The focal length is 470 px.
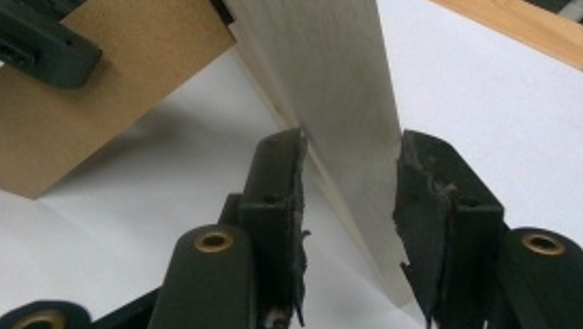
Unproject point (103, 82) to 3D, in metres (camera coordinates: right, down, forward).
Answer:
(-0.081, -0.036, 0.202)

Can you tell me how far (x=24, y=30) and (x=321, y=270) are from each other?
162mm

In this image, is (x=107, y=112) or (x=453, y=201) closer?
(x=453, y=201)

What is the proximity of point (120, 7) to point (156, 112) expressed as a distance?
120 millimetres

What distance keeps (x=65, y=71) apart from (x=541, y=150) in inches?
10.52

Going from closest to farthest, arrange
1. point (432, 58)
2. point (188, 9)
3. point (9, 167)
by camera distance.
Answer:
point (188, 9) → point (9, 167) → point (432, 58)

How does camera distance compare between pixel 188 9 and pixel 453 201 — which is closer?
pixel 453 201

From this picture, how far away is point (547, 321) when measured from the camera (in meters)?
0.055

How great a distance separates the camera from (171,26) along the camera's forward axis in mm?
187

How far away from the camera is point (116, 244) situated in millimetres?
238

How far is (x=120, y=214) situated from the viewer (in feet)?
0.820

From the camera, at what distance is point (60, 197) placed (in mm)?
255

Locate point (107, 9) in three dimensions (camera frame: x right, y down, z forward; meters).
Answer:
(-0.073, -0.062, 0.185)

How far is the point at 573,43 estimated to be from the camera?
39.3 centimetres

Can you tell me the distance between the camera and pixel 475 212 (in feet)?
0.242

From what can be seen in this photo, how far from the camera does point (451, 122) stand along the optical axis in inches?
11.83

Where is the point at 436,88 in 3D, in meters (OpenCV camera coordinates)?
(0.102, -0.053, 0.321)

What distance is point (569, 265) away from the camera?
0.064 metres

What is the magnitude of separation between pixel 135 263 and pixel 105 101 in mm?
81

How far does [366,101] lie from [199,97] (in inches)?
8.55

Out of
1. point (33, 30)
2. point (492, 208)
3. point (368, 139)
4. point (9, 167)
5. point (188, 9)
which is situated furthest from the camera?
point (9, 167)

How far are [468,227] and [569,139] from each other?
0.873 feet

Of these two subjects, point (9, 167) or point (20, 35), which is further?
point (9, 167)
